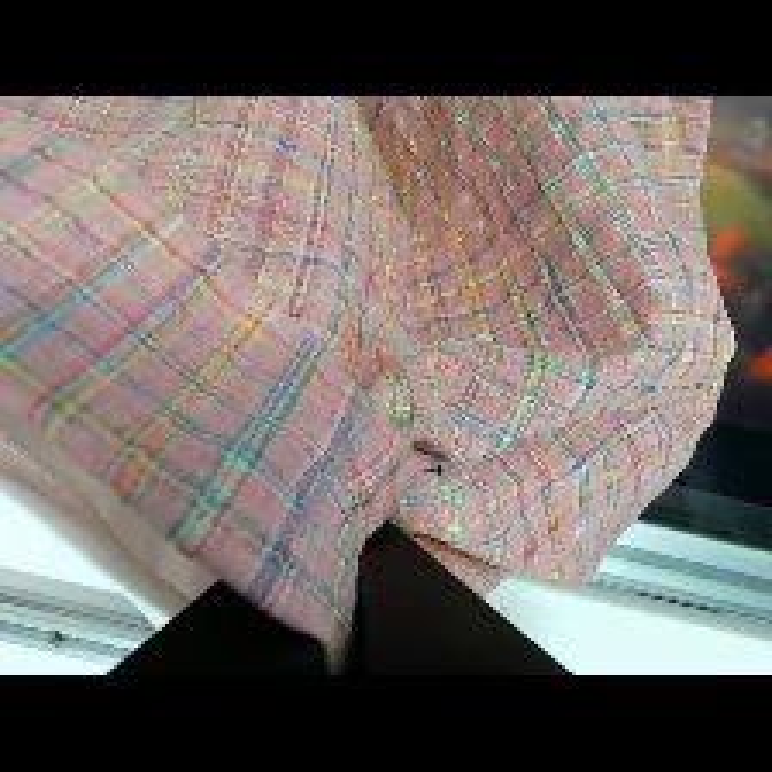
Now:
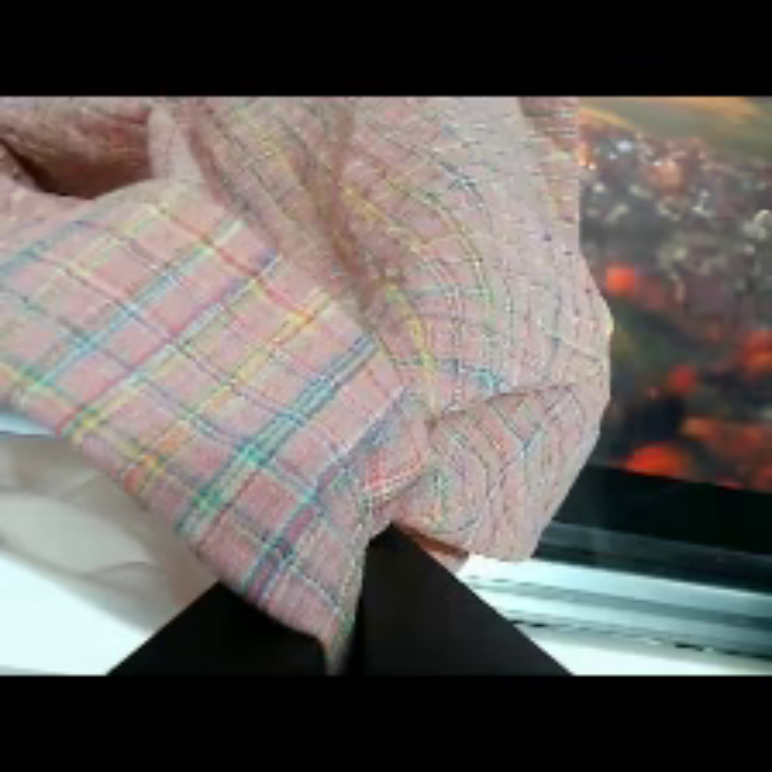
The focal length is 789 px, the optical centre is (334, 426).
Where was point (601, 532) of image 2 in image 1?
[736, 500]
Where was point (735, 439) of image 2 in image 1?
out of view
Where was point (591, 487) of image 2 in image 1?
[730, 448]
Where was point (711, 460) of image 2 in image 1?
out of view
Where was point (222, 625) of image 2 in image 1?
on the gripper
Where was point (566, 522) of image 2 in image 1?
[695, 485]
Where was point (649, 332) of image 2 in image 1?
out of view
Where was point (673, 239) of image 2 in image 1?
out of view
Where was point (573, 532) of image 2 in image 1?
[702, 498]
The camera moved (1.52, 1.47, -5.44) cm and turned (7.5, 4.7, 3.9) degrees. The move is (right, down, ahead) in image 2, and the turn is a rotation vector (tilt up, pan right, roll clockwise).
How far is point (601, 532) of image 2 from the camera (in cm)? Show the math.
Match in image 1: (736, 500)
Lens distortion: small
With the camera's turn undone = (736, 500) rotated by (-7.5, -4.7, -3.9) degrees = (671, 576)
Parallax in x = 671 - 601 = 70 px
Pixels from centre = 671 - 334 = 337 px
Depth = (focal length * move right - pixels from centre * move ahead) / parallax = (789 * 1.52 - 337 * (-5.44)) / 70 = (1199.28 - (-1833.28)) / 70 = 3032.56 / 70 = 43.3 cm
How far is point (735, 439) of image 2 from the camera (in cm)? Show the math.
Match in image 1: out of view, so can't triangulate
Estimated depth ~ 43.5 cm
